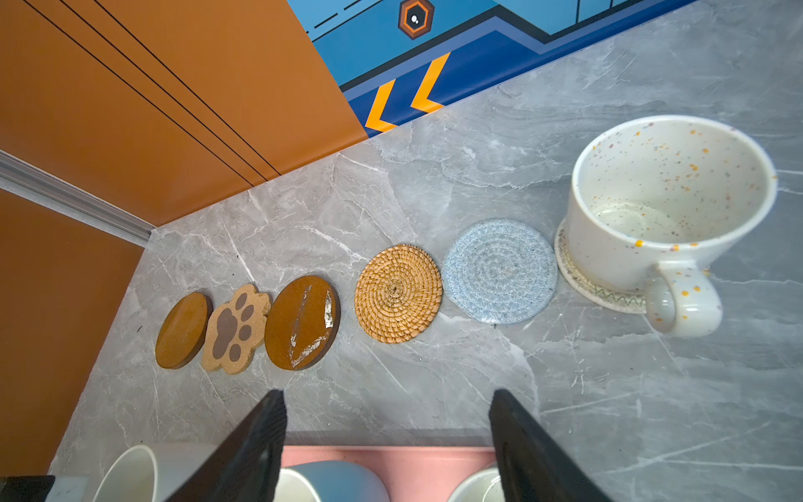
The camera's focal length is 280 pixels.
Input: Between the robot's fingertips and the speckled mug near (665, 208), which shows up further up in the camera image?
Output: The speckled mug near (665, 208).
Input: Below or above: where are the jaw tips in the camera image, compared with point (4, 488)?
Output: Above.
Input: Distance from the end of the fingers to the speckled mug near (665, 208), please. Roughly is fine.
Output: 0.27 meters.
